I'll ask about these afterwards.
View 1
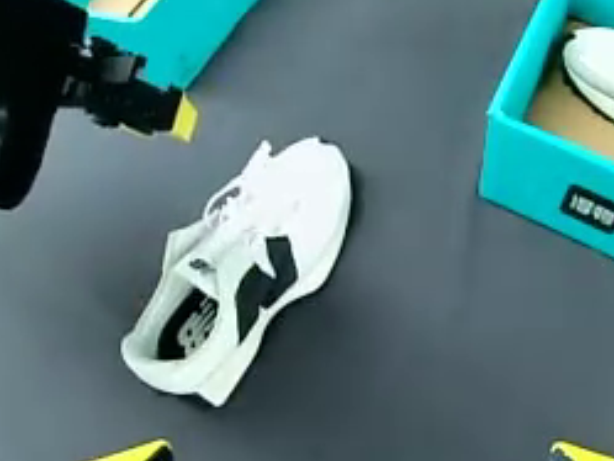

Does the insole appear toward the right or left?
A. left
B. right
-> A
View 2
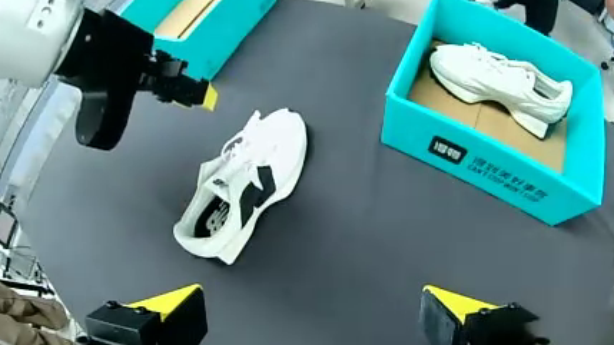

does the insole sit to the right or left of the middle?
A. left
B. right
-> A
